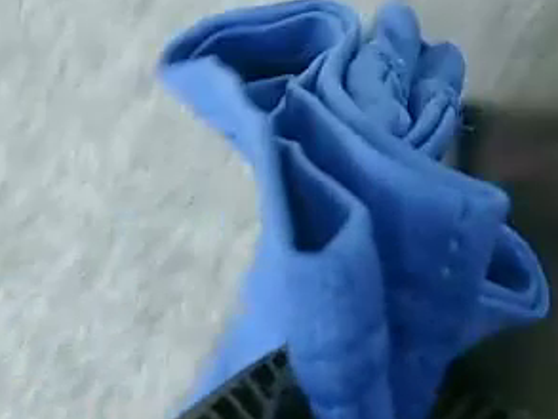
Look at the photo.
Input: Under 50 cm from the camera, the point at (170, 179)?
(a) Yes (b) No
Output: a
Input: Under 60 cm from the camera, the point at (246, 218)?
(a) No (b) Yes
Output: b
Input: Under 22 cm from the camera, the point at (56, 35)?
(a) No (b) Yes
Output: a
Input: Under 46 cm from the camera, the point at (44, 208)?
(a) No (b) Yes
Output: b
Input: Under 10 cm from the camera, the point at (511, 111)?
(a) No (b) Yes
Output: a
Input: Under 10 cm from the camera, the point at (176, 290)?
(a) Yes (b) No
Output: b
